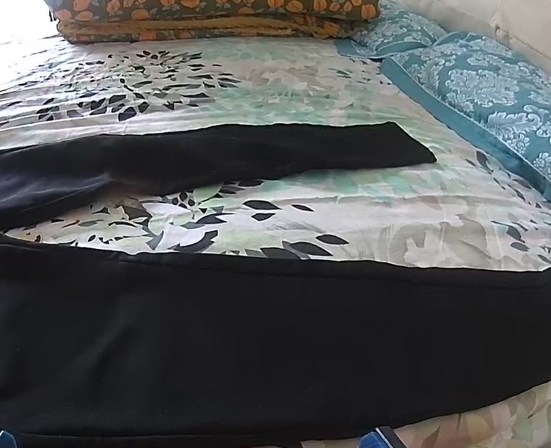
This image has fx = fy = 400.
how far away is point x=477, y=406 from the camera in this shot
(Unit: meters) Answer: Roughly 0.266 m.
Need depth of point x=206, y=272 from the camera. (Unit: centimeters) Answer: Roughly 33.1 cm.
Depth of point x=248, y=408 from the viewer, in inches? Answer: Roughly 9.4 in.
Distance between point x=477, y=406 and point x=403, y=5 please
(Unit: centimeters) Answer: Roughly 141.7 cm.
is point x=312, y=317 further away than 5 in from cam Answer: Yes.
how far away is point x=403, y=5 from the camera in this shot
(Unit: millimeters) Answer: Roughly 1277 mm.
